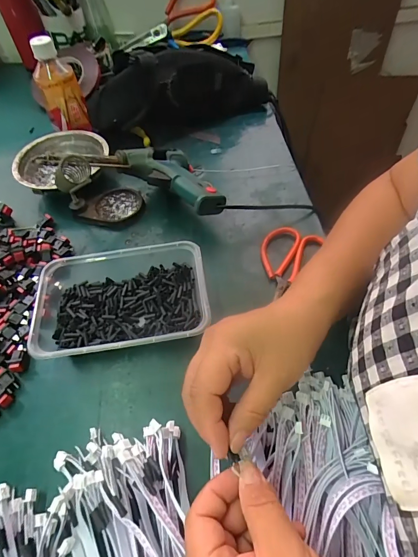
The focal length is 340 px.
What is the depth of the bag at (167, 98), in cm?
50.8
